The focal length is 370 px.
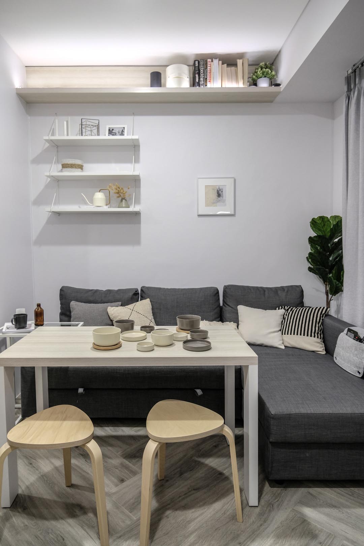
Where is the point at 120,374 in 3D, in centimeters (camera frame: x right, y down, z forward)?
(-41, 67, 244)

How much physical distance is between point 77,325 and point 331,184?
256 centimetres

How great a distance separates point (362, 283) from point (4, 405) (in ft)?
7.49

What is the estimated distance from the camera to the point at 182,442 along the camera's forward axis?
2.32m

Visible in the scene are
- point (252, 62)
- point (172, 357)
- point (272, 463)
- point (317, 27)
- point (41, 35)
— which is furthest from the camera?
point (252, 62)

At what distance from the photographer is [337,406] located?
1817 millimetres

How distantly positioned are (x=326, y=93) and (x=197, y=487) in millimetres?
3121

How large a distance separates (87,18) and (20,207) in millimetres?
1521

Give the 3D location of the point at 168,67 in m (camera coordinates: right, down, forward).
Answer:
(-0.12, -1.77, 3.16)

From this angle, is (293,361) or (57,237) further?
(57,237)

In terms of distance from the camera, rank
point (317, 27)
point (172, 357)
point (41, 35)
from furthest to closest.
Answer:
point (41, 35)
point (317, 27)
point (172, 357)

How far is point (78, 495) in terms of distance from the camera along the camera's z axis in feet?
5.92

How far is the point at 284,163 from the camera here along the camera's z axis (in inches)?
133

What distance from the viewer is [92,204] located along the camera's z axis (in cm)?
335

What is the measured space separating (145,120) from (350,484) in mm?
3103

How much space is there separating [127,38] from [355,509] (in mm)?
3362

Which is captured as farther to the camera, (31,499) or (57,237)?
(57,237)

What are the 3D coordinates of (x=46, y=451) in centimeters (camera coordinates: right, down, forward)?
(-81, 107, 221)

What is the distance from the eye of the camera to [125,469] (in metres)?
2.02

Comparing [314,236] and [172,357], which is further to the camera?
[314,236]

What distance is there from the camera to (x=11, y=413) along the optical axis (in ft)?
5.52

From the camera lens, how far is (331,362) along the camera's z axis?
2480mm

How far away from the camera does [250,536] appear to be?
1553 millimetres
